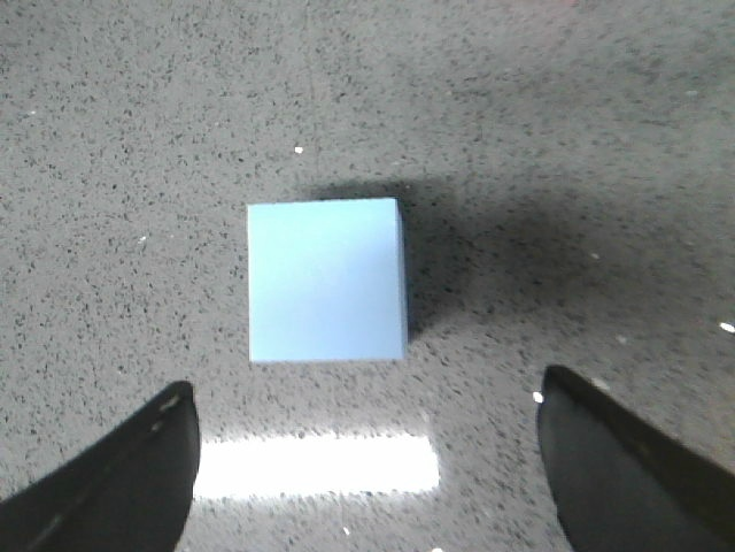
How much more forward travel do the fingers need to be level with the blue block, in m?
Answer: 0.109 m
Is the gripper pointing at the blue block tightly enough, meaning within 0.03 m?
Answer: Yes
